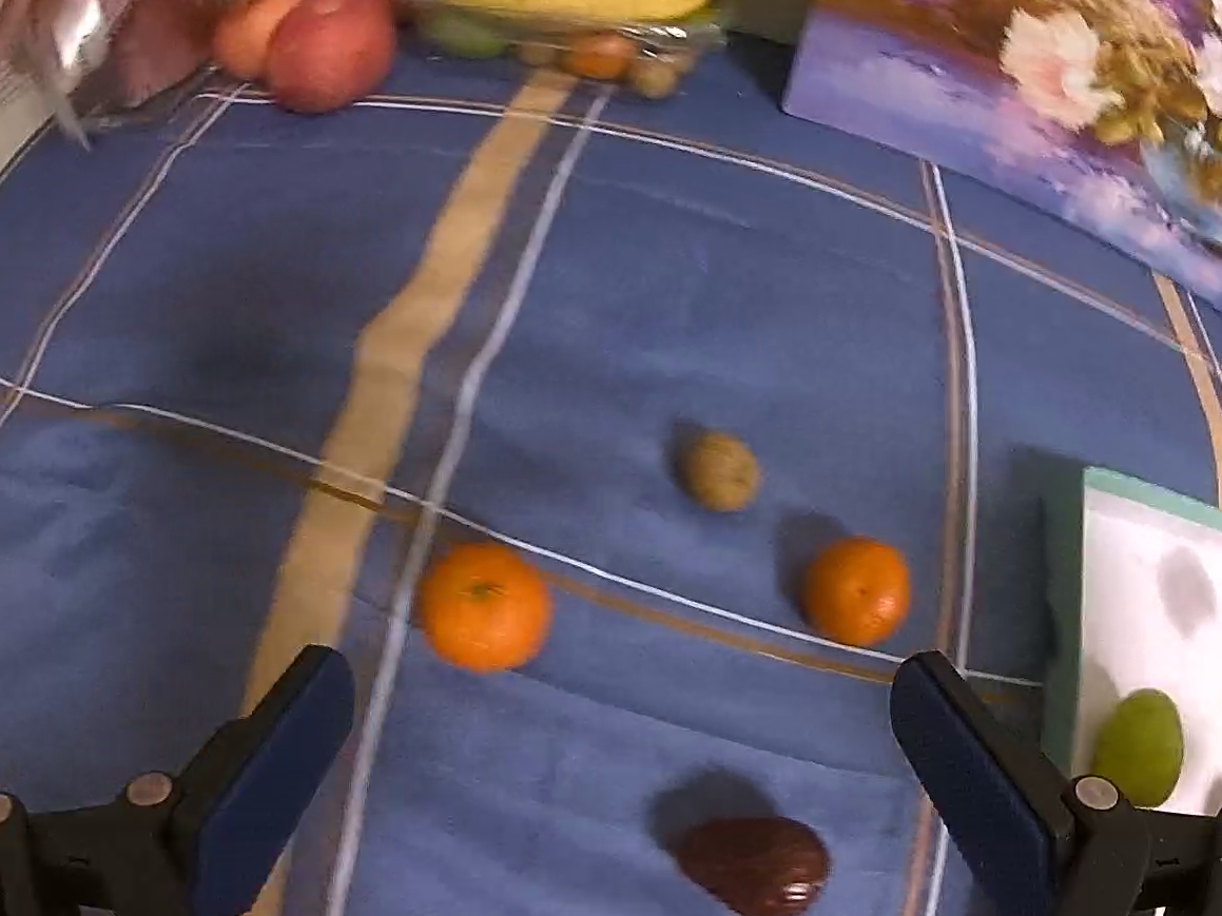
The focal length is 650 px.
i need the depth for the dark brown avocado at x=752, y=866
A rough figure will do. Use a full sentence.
From the look of it, the dark brown avocado at x=752, y=866 is 0.15 metres from the camera.
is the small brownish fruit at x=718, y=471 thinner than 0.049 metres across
Yes.
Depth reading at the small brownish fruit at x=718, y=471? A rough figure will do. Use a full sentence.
Seen from the camera, the small brownish fruit at x=718, y=471 lies at a depth of 0.21 metres.
